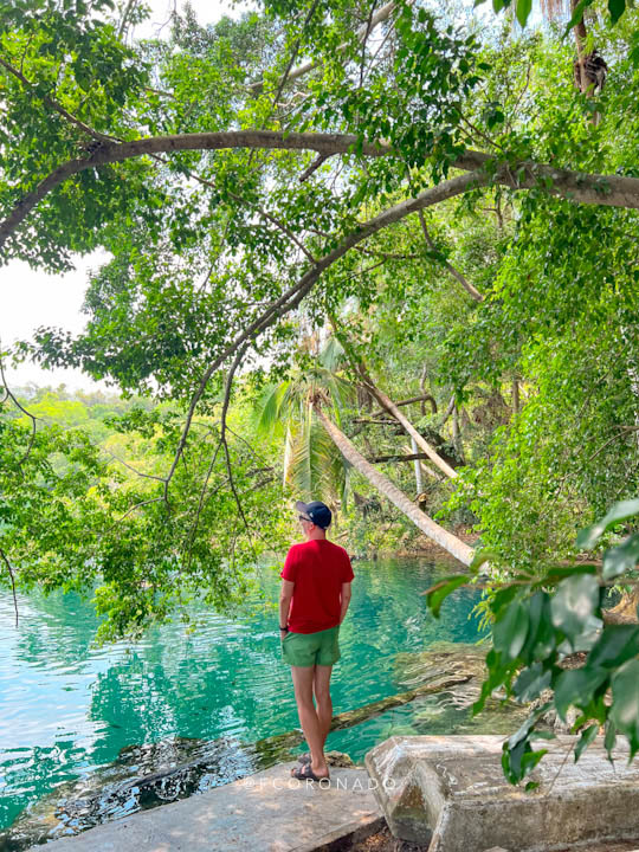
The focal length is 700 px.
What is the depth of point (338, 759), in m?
5.219
